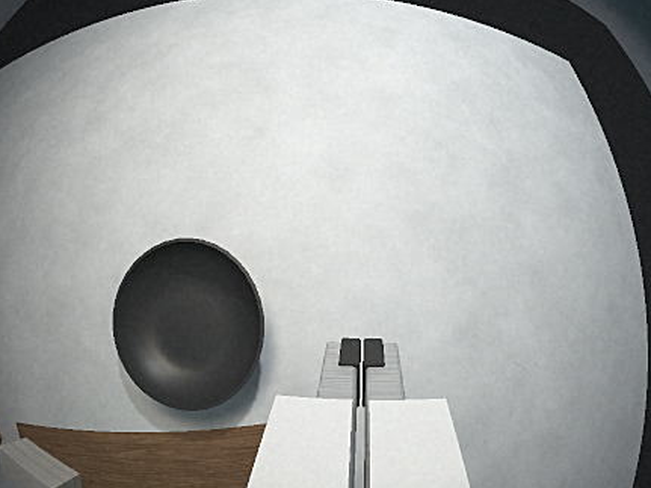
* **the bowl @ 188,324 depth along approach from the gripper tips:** 9.8 centimetres
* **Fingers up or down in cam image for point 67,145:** up
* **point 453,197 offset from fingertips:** right: 9.3 centimetres / up: 3.5 centimetres / forward: 21.3 centimetres
